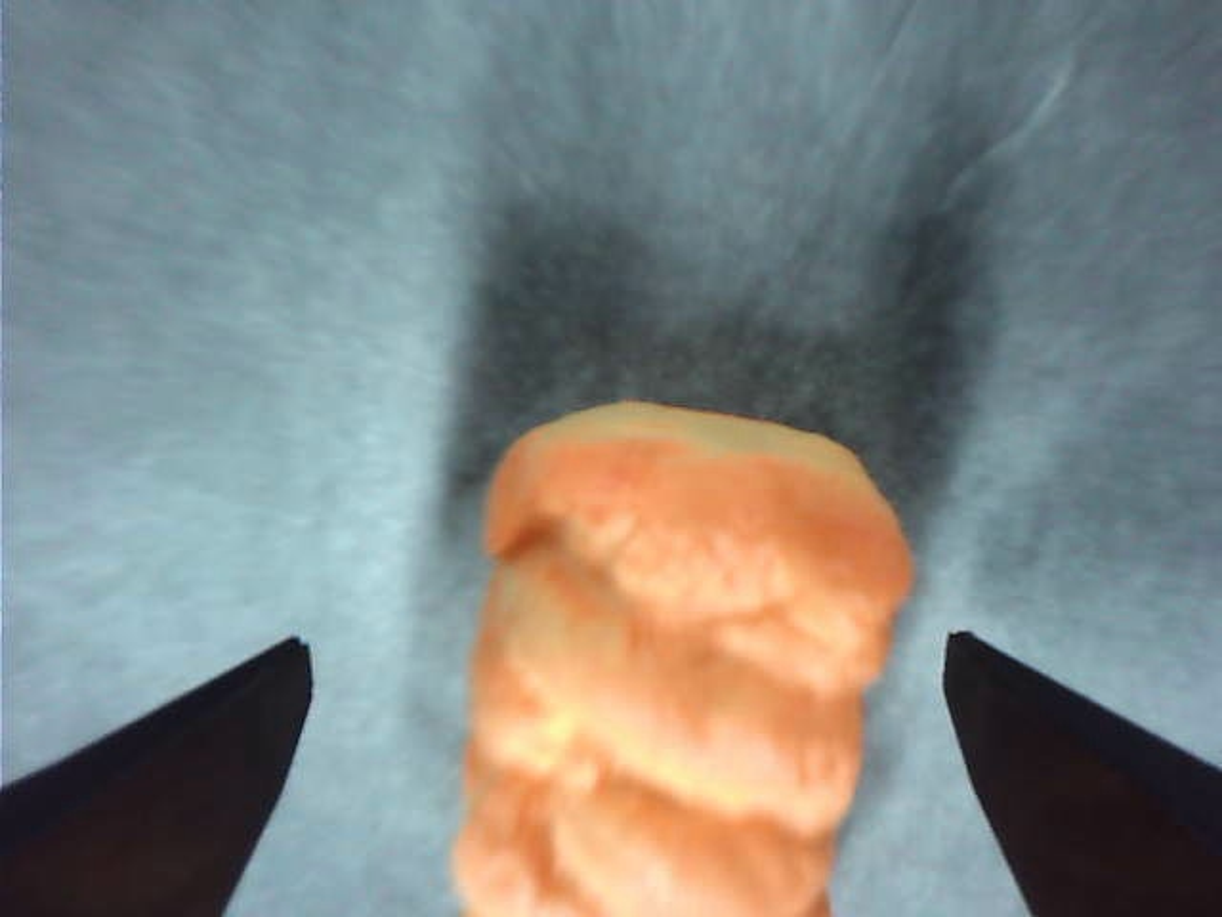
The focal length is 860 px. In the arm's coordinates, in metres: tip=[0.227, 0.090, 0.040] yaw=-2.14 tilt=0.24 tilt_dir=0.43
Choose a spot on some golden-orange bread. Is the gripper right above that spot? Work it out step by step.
Golden-orange bread: pixel (688, 669)
Spot straight below the gripper: (633, 662)
Error right in the image ≈ 0.010 m
Error up in the image ≈ 0.007 m
Image right, in the arm's axes = (cos(yaw), sin(yaw)) = (cos(-2.14), sin(-2.14)) = (-0.539, -0.842)
Image up, in the arm's axes = (-sin(yaw), cos(yaw)) = (0.842, -0.539)
Move = error right × image right + error up × image up = 0.010 × (-0.539, -0.842) + 0.007 × (0.842, -0.539) = (0.001, -0.012) m
Target = tip + move = (0.227, 0.090) + (0.001, -0.012) = (0.228, 0.078) m
Length of the move = √(0.001² + (-0.012)²) = 0.012 m
Lined up (within 0.02 m)? 0.012 < 0.02, so yes
